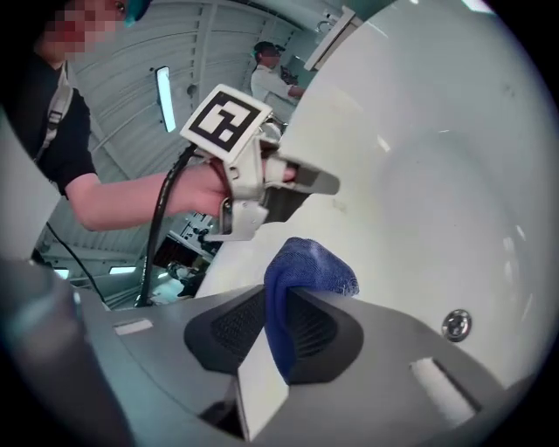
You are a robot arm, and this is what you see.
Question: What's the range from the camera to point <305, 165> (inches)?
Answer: 5.5

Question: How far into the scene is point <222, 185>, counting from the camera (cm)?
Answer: 13.6

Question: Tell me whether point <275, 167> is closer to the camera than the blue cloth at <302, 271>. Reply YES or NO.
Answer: NO.

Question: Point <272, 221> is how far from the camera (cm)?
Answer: 20.1

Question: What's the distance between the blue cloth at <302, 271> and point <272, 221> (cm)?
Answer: 11.1

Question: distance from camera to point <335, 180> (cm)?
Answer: 16.3

